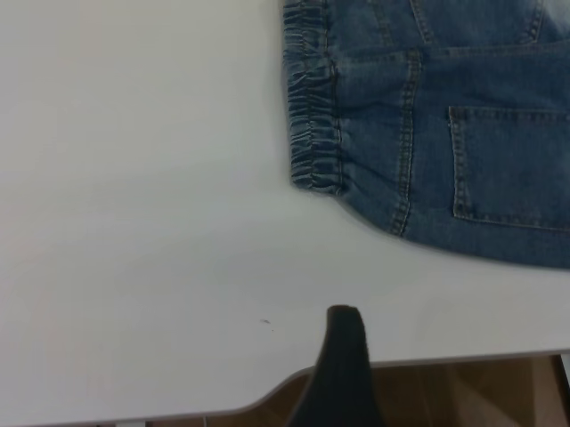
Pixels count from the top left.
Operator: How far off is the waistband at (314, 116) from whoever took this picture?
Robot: about 0.405 meters
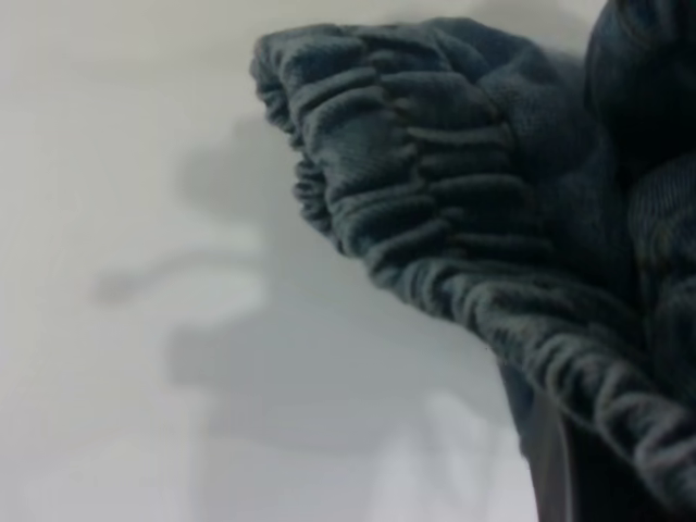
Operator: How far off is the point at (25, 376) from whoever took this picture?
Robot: about 0.351 meters
